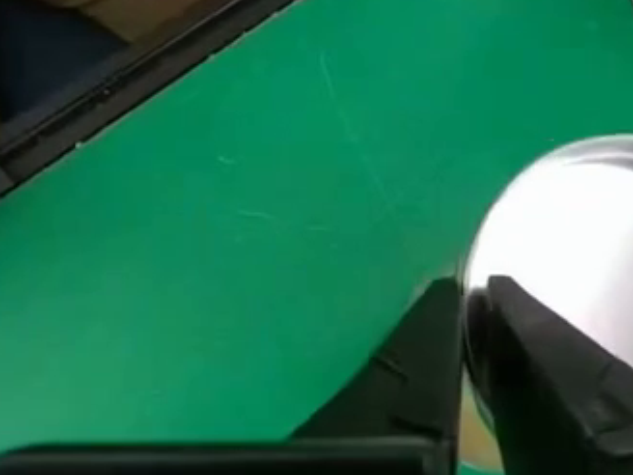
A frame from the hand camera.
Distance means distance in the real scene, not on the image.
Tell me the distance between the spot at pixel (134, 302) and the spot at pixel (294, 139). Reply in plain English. About 0.071 meters.
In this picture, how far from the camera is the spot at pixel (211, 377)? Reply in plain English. About 0.197 meters.
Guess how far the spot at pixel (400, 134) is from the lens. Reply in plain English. 0.213 meters.
